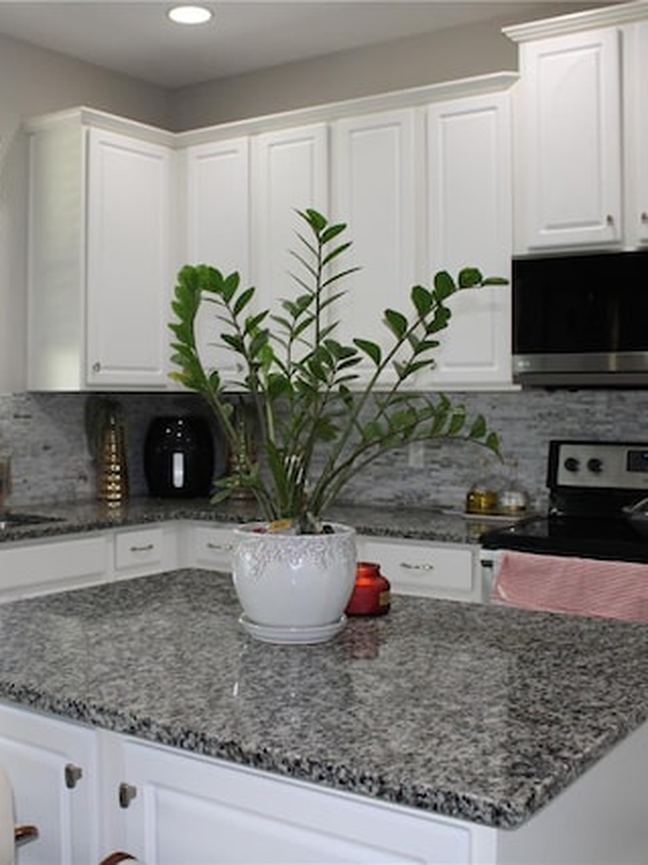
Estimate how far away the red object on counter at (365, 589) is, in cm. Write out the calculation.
Edge pixels: (367, 561), (367, 617)
Actual size ≈ 10.6 cm
Apparent size = 617 - 561 = 56 px
Focal length ≈ 1070 px
Depth = focal length * actual size / apparent size = 1070 * 10.6 / 56 = 202.5 cm
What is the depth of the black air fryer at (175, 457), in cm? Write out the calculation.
Edge pixels: (179, 415), (179, 498)
Actual size ≈ 36.0 cm
Apparent size = 498 - 415 = 83 px
Depth = focal length * actual size / apparent size = 1070 * 36.0 / 83 = 464.1 cm
